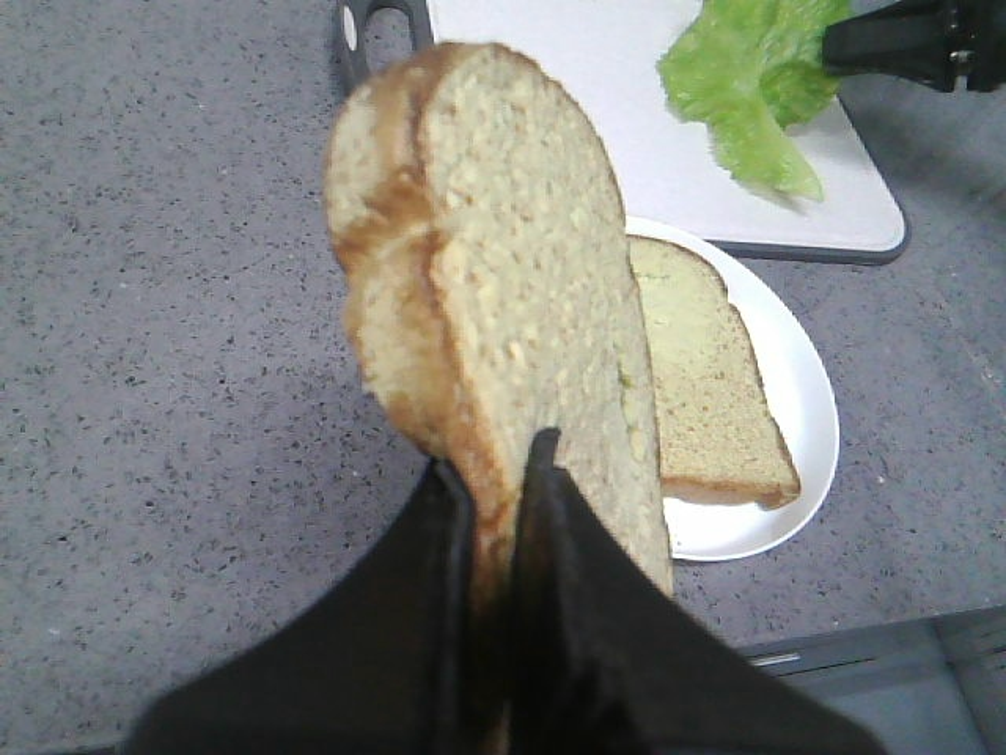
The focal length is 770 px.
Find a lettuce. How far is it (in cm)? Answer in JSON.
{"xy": [745, 74], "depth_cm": 50.6}
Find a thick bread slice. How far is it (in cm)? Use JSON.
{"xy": [725, 455], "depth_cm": 33.6}
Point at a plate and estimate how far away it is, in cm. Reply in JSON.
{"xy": [708, 530], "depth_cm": 33.7}
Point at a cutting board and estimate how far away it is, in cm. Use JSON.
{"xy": [602, 47], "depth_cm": 51.3}
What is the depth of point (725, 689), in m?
0.06
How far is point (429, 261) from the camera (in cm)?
10.9
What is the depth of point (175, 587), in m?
0.27
